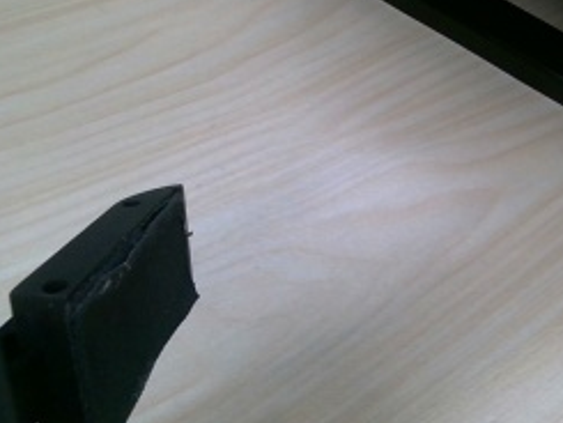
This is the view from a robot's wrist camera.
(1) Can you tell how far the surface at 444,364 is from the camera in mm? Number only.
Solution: 164
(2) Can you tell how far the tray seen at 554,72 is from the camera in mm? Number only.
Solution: 204
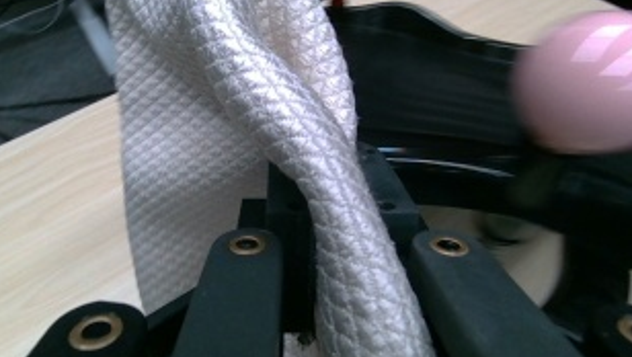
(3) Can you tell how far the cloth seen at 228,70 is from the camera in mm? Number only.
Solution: 81
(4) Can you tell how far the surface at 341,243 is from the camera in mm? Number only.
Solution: 73
